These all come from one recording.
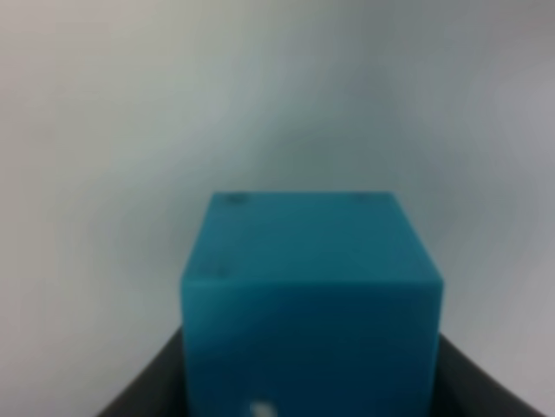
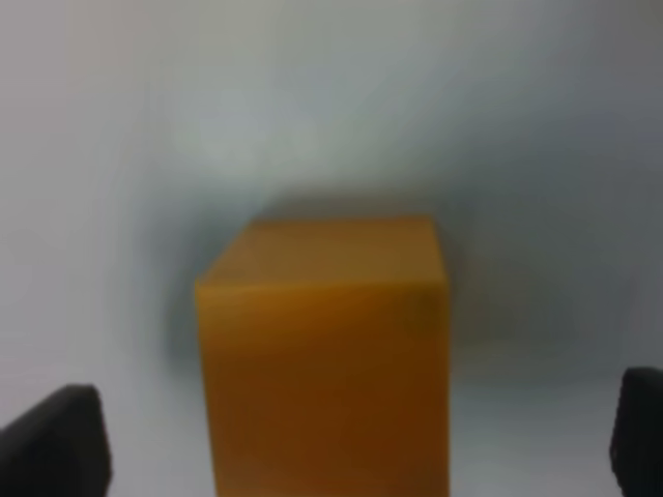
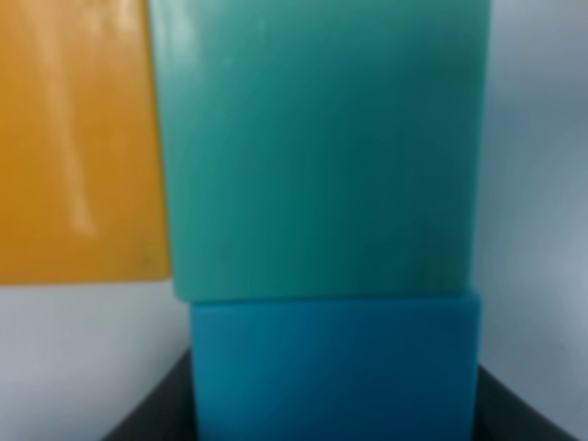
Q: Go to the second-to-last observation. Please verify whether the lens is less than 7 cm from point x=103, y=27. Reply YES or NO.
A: NO.
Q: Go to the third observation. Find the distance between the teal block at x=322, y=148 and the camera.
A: I'd say 8.1 cm.
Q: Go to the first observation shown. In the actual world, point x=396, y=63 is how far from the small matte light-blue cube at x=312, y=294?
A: Around 8.6 cm, point to point.
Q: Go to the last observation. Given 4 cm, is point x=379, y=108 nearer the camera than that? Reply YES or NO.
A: NO.
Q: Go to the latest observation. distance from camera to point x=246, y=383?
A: Maybe 9.0 cm.
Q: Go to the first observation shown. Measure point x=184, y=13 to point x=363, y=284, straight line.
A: About 8.6 cm apart.
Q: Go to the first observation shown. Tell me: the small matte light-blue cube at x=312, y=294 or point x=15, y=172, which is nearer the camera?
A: Closer: the small matte light-blue cube at x=312, y=294
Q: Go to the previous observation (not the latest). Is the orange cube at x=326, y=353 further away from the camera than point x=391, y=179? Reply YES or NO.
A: NO.
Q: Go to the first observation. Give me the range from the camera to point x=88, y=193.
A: 15.5 cm or so.
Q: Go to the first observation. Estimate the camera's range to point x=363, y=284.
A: I'd estimate 9.2 cm.
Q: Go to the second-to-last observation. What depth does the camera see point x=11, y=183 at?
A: About 12.3 cm from the camera.
